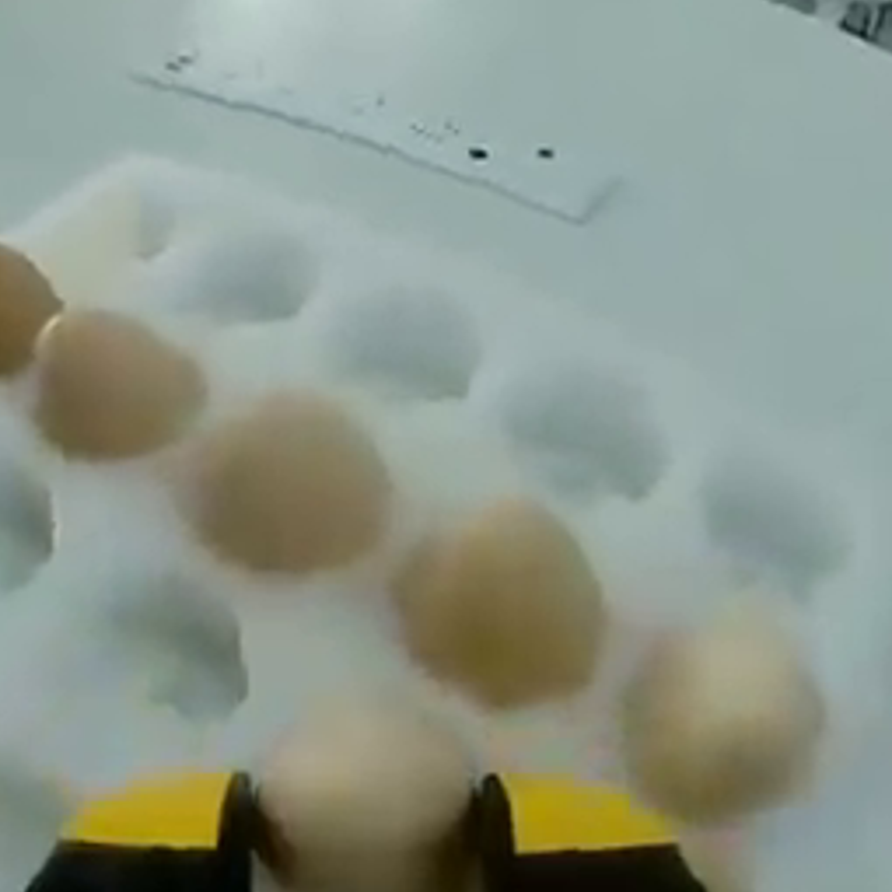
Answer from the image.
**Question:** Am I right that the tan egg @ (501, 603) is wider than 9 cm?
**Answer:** Nope

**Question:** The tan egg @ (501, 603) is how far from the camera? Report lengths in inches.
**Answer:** Approximately 5.0 in

